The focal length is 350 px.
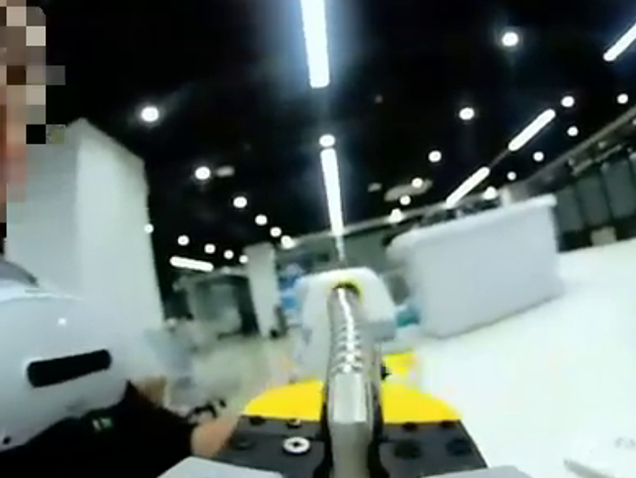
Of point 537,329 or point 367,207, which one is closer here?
point 537,329

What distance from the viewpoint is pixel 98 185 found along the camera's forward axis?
2.428 meters

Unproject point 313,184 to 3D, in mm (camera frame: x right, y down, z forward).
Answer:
(-78, -797, 5029)

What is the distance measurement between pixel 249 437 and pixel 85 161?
295.8 cm

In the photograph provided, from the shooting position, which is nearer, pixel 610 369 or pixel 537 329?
pixel 610 369

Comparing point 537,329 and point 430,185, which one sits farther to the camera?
point 430,185

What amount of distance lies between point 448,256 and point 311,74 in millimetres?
2292

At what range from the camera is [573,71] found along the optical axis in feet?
10.028

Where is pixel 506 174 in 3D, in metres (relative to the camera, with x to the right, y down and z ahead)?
(2.876, -0.981, 4.710)

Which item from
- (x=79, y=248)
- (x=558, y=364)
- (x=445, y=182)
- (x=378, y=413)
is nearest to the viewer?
(x=378, y=413)

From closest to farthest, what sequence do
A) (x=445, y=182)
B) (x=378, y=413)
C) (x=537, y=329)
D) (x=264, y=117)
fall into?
(x=378, y=413)
(x=537, y=329)
(x=264, y=117)
(x=445, y=182)

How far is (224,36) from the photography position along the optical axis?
7.271 ft

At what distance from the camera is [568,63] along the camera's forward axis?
9.561ft

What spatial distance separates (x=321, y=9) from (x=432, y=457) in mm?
2304

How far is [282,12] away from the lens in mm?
2100

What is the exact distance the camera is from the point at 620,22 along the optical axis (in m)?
2.059

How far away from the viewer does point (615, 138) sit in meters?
3.679

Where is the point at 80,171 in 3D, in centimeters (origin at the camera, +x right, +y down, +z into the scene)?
(-184.8, -48.5, 218.8)

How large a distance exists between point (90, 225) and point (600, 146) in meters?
6.480

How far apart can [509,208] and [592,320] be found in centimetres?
33.3

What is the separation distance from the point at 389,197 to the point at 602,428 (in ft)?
15.929

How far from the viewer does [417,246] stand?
69.4 centimetres

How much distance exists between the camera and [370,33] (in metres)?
2.474
